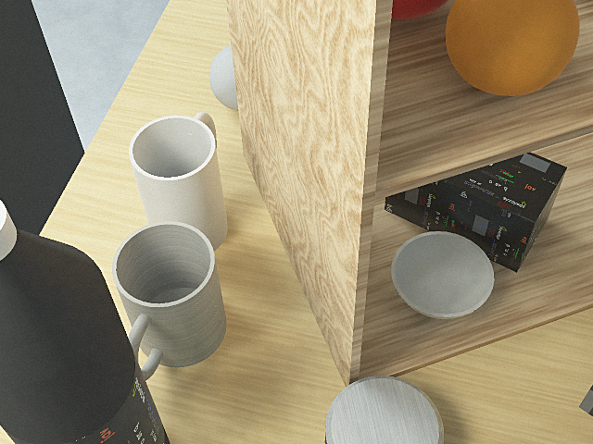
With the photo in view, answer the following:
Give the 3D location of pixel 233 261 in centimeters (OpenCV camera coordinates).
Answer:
(-5.6, 3.5, 71.6)

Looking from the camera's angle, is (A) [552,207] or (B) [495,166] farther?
(A) [552,207]

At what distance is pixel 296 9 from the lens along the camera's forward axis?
0.450 meters

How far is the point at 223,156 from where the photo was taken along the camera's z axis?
787 mm

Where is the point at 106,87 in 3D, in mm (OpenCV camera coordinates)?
(-412, -292, 1762)

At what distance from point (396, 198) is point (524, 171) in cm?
11.1

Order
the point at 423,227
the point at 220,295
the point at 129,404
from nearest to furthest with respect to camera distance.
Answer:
the point at 129,404 < the point at 220,295 < the point at 423,227

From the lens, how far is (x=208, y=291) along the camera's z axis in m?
0.600

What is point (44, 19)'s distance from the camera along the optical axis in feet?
6.230

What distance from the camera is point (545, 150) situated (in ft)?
2.537

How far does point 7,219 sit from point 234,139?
17.75 inches

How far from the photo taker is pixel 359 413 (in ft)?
1.947

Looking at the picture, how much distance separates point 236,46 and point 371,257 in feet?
0.694

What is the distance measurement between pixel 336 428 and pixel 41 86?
747mm

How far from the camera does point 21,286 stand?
0.378 m

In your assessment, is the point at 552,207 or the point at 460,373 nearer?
the point at 460,373

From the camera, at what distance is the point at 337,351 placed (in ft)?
2.066
